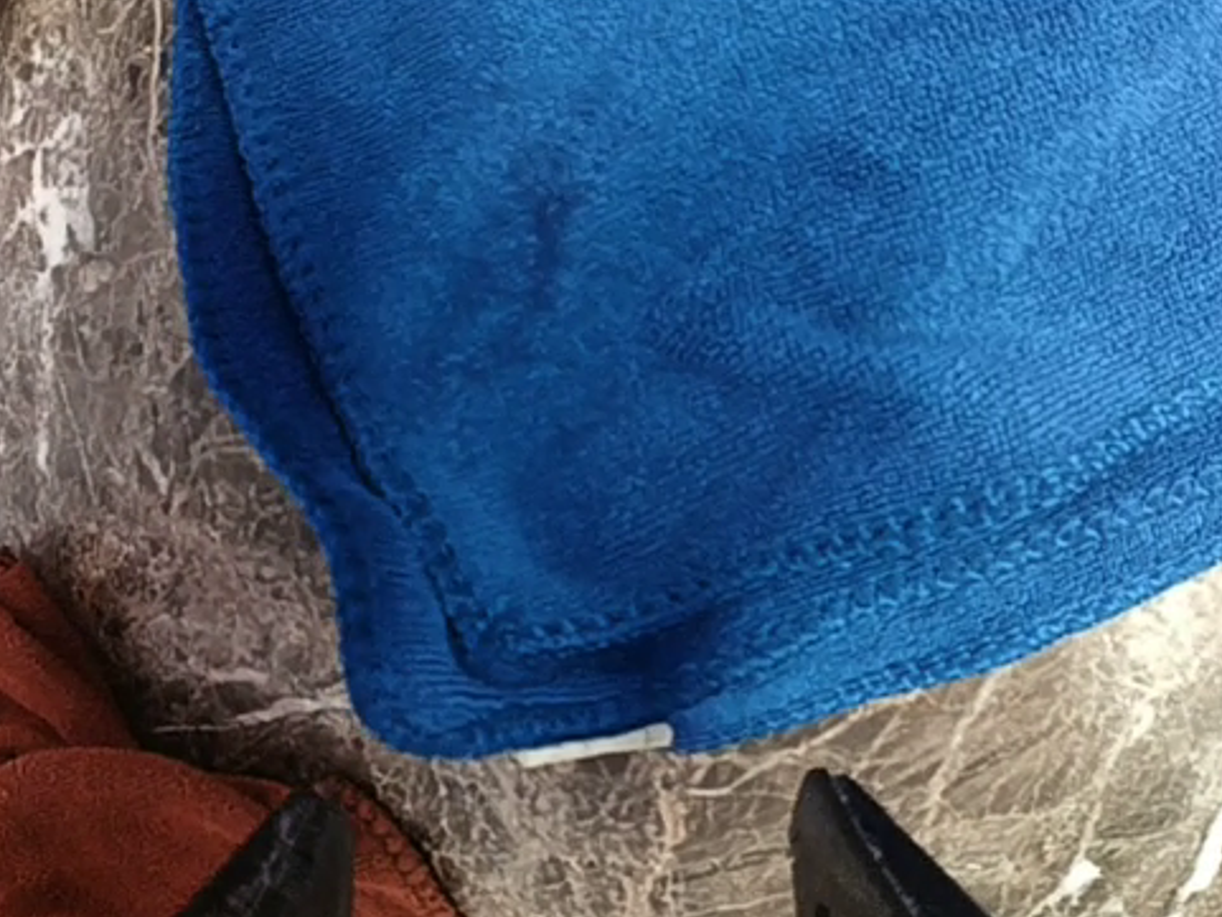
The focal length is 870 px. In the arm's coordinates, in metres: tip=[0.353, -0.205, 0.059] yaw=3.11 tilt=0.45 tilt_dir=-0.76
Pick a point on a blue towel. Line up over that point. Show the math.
Blue towel: at (781, 209)
Where the gripper would land: (639, 713)
Gap right in the image ≈ 0.017 m
Gap up in the image ≈ 0.071 m
Image right, in the arm's axes = (cos(yaw), sin(yaw)) = (cos(3.11), sin(3.11)) = (-1.000, 0.032)
Image up, in the arm's axes = (-sin(yaw), cos(yaw)) = (-0.032, -1.000)
Move = gap right × image right + gap up × image up = 0.017 × (-1.000, 0.032) + 0.071 × (-0.032, -1.000) = (-0.019, -0.070) m
Goal = tip + move = (0.353, -0.205) + (-0.019, -0.070) = (0.334, -0.275) m
Length of the move = √((-0.019)² + (-0.070)²) = 0.073 m
Lined up already (within 0.02 m)? 0.073 ≥ 0.02, so no
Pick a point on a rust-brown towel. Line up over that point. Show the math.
Rust-brown towel: at (41, 844)
Where the gripper would land: (639, 713)
Gap right in the image ≈ -0.133 m
Gap up in the image ≈ -0.061 m
Image right, in the arm's axes = (cos(yaw), sin(yaw)) = (cos(3.11), sin(3.11)) = (-1.000, 0.032)
Image up, in the arm's axes = (-sin(yaw), cos(yaw)) = (-0.032, -1.000)
Move = gap right × image right + gap up × image up = -0.133 × (-1.000, 0.032) + (-0.061) × (-0.032, -1.000) = (0.135, 0.057) m
Goal = tip + move = (0.353, -0.205) + (0.135, 0.057) = (0.488, -0.148) m
Length of the move = √(0.135² + 0.057²) = 0.147 m
Lined up already (within 0.02 m)? 0.147 ≥ 0.02, so no
